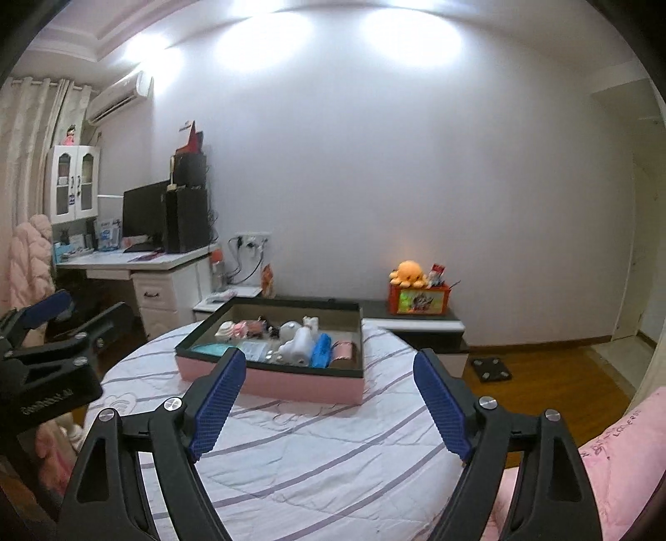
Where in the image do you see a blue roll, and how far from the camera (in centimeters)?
[321,351], 38.0 centimeters

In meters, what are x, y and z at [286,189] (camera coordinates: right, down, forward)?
(-0.244, -0.565, 1.430)

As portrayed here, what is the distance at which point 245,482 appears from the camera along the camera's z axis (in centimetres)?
18.9

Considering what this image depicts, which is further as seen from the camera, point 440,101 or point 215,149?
point 215,149

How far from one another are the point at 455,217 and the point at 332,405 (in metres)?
1.43

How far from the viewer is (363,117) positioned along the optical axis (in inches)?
49.73

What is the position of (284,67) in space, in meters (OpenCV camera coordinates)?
(-0.282, -1.397, 1.187)

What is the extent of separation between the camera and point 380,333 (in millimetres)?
504

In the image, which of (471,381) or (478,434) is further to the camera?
(471,381)

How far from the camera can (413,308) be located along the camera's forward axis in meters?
1.34

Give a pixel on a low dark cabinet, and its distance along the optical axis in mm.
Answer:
[416, 325], 1229 mm

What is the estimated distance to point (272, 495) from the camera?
178 mm

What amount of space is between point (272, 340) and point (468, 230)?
55.42 inches

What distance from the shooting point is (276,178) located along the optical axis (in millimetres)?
1416

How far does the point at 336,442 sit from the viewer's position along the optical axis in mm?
250

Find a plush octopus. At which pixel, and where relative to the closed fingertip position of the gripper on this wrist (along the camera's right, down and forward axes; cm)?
[408, 273], offset (42.0, -9.8, 117.2)

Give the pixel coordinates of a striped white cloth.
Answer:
(325, 458)

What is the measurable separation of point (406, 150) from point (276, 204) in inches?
32.81

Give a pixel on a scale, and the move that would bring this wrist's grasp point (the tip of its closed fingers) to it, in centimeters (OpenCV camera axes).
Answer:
(491,368), offset (108.4, 52.0, 125.7)

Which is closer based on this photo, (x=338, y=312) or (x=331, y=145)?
(x=338, y=312)

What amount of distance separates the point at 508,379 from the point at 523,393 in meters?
0.16

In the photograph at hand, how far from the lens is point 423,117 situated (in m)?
1.22

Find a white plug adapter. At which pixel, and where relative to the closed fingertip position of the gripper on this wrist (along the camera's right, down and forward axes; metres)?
(311,324), offset (-0.029, 0.032, 0.311)
